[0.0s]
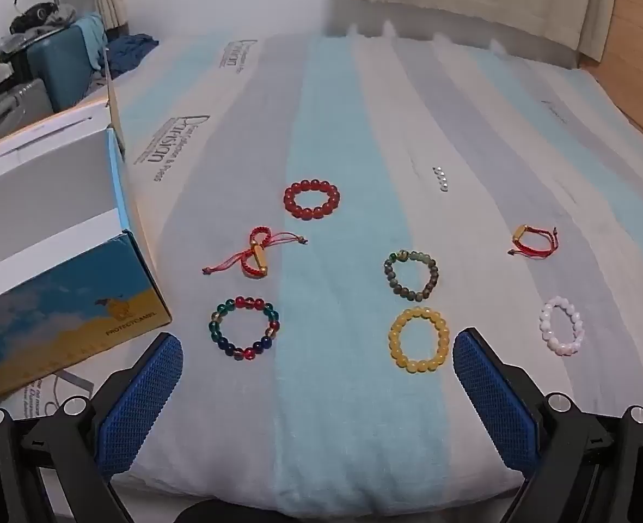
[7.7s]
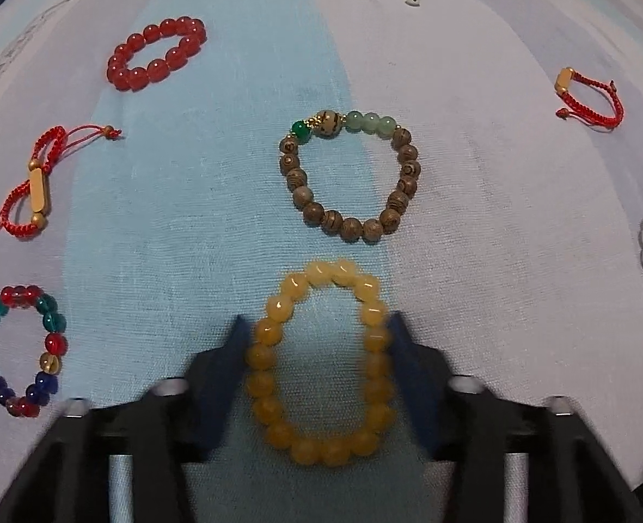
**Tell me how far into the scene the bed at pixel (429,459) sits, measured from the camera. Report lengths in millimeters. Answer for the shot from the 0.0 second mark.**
228 mm.

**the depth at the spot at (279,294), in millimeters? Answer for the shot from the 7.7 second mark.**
118 mm.

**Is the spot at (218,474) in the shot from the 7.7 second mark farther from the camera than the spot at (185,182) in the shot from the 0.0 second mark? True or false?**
False.

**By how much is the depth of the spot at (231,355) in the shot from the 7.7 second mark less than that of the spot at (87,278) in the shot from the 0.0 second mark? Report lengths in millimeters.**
115 mm.

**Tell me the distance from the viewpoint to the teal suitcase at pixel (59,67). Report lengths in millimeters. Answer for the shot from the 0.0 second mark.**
686 mm.

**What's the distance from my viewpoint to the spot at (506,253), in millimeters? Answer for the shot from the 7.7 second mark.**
123 mm.

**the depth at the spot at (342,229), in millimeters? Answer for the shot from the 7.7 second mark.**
124 mm.

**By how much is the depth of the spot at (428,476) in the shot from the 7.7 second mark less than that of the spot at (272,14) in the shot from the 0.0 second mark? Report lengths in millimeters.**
907 mm.

